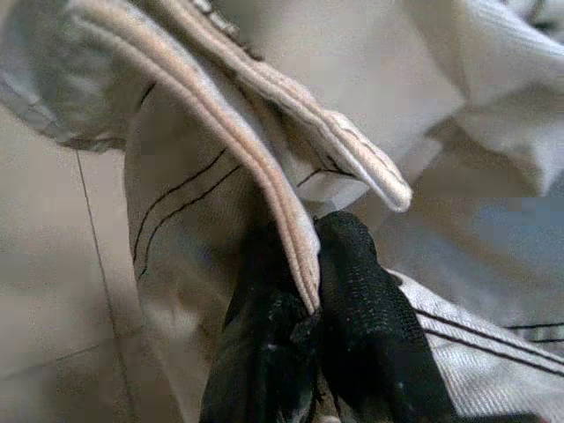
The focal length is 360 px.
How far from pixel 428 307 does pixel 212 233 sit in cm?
6.3

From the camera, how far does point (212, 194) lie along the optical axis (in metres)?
0.092

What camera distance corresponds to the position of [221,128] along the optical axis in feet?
0.198

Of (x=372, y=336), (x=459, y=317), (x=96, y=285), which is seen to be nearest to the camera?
(x=372, y=336)

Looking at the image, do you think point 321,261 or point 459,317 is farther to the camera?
point 459,317

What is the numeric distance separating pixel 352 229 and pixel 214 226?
38 millimetres

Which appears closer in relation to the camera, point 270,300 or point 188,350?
point 270,300

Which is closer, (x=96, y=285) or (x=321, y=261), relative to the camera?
(x=321, y=261)

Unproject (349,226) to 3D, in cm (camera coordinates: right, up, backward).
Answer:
(1.3, -0.4, -7.2)

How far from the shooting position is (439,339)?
3.72 inches

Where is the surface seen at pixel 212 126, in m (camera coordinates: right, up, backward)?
(-0.012, 0.014, -0.061)

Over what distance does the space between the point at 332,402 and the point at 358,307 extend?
0.026 metres

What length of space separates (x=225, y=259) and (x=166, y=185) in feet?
0.092

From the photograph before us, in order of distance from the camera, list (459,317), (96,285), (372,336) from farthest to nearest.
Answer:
(96,285) → (459,317) → (372,336)

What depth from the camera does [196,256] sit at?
0.095 m

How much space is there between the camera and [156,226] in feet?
0.338

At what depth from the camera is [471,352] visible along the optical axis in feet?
0.300

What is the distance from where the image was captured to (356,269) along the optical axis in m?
0.063

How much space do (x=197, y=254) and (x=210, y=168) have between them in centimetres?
2.3

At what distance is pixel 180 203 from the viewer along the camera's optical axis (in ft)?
0.321

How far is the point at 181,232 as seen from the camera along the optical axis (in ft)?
0.320

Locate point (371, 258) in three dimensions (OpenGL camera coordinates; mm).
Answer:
(17, -10, -67)

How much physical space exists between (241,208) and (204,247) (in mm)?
16
